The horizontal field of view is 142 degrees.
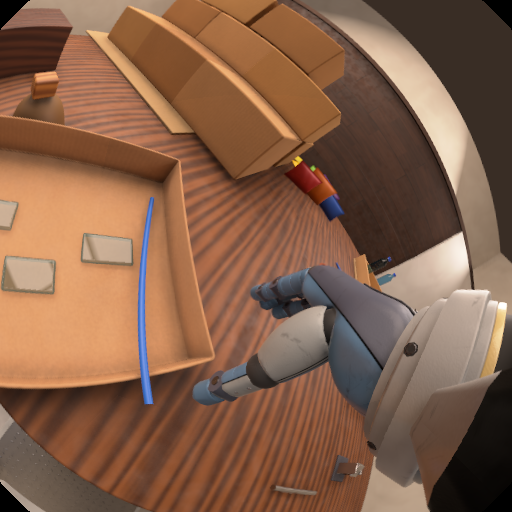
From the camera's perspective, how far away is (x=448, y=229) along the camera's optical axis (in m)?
1.519

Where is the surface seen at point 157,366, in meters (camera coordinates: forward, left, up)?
(0.244, 0.142, -0.159)

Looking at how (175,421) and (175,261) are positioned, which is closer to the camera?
(175,421)

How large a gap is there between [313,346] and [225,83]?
2.320ft

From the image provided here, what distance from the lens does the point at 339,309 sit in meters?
0.073

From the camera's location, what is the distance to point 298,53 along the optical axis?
0.516 metres

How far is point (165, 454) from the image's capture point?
0.594 ft

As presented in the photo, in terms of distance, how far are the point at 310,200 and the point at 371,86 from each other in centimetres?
139.7

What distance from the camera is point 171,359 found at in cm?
27.3

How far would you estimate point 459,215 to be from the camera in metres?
1.371

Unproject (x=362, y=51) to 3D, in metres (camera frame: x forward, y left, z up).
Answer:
(1.030, -0.983, 1.887)

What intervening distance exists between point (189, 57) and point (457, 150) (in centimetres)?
293.4

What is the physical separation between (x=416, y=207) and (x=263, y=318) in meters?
2.065

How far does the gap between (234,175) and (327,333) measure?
24.88 inches

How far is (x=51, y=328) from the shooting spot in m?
0.159

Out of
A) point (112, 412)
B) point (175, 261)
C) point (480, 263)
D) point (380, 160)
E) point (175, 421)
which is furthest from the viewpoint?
point (480, 263)

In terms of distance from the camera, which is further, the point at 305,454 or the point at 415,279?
the point at 415,279

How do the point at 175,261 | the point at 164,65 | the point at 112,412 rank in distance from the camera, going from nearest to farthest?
the point at 112,412 < the point at 175,261 < the point at 164,65

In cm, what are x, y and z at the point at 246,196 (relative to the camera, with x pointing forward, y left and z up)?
(67.6, 3.2, 20.1)

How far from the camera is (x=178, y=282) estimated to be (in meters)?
0.321

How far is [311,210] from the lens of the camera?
3.882 feet

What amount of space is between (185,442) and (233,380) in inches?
11.02

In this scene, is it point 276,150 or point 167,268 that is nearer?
point 167,268
